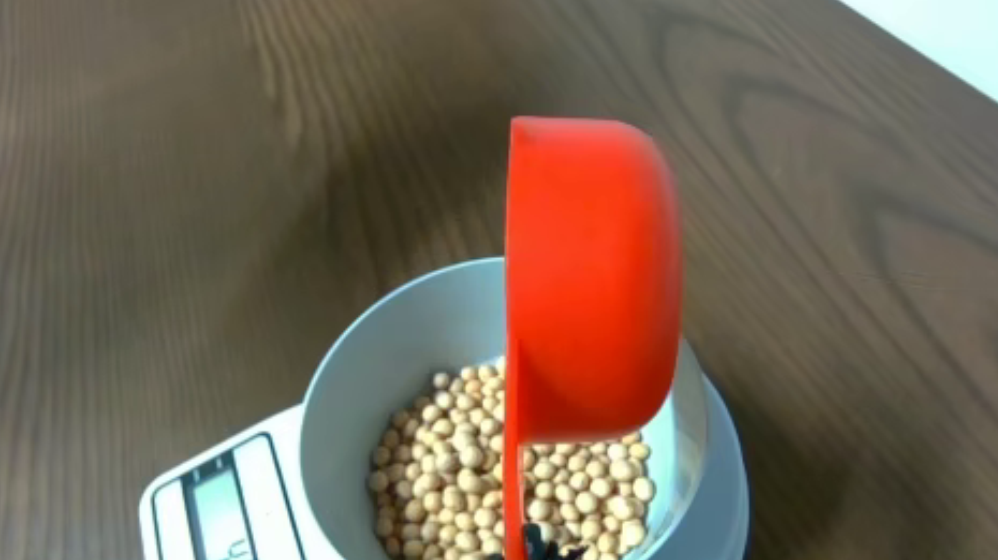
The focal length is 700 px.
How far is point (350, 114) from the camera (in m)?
0.437
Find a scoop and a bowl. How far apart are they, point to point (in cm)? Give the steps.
Scoop: at (593, 254), depth ≈ 10.0 cm
Bowl: at (432, 329), depth ≈ 24.4 cm
Offset across the image ≈ 3.9 cm
Depth offset = 24.4 - 10.0 = 14.4 cm
Distance = sqrt(offset across the image^2 + depth offset^2) = sqrt(3.9^2 + 14.4^2) = 14.9 cm
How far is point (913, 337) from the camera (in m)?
0.297
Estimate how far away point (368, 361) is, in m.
0.232
